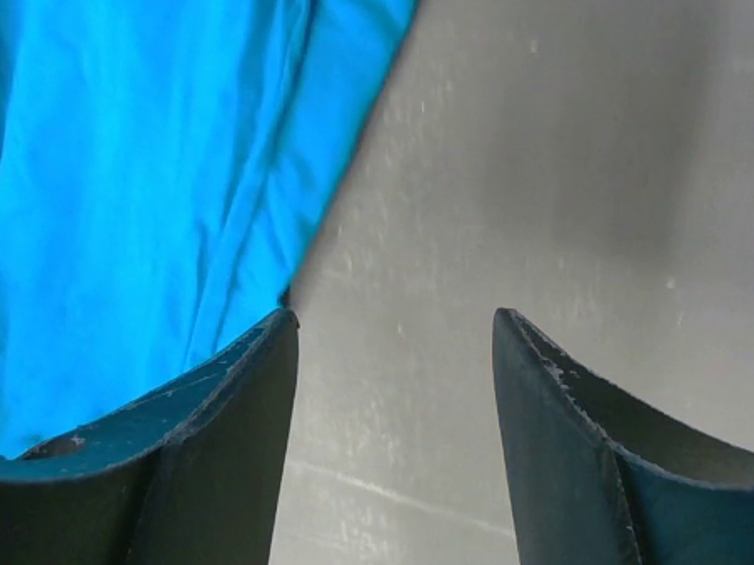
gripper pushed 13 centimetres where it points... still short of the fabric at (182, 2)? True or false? False.
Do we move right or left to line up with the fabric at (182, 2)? Left.
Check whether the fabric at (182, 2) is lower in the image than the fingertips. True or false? False.
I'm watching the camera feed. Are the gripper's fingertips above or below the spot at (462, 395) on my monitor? Above.
